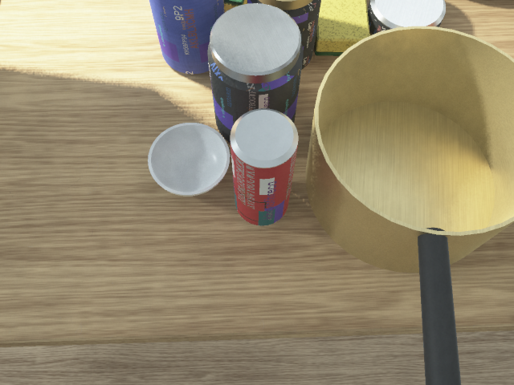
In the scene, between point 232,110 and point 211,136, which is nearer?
point 232,110

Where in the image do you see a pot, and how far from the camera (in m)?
(416, 163), 0.538 m

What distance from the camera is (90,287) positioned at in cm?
48.7

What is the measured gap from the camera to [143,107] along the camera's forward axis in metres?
0.568

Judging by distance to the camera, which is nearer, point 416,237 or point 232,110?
point 416,237

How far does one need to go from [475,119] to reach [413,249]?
0.185 m

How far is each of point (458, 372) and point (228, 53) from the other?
296 millimetres

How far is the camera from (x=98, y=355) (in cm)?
130.7

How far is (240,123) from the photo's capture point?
15.93 inches

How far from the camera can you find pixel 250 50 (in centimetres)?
43.8

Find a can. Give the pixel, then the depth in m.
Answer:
(263, 164), 0.393 m

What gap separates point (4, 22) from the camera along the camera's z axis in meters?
0.615

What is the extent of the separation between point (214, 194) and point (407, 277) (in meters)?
0.203

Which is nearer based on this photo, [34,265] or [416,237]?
[416,237]

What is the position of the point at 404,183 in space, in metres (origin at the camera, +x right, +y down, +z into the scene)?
(0.149, -0.009, 0.528)

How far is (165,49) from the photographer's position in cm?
56.0

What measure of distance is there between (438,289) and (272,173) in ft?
0.481

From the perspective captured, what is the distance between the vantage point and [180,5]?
1.589ft

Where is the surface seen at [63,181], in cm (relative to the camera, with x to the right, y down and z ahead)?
(-19.7, -1.1, 53.1)
